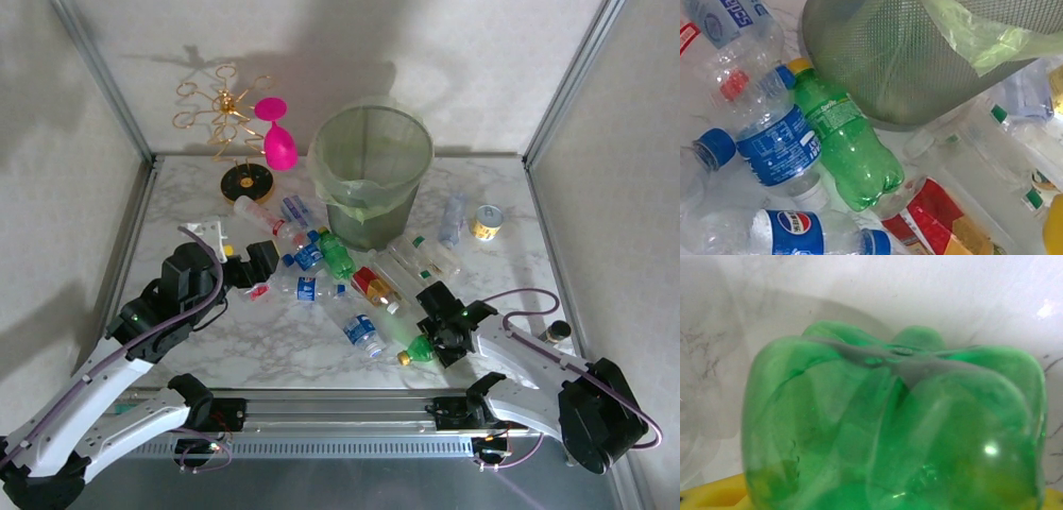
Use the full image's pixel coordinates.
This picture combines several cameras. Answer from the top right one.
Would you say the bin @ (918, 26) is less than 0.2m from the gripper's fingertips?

no

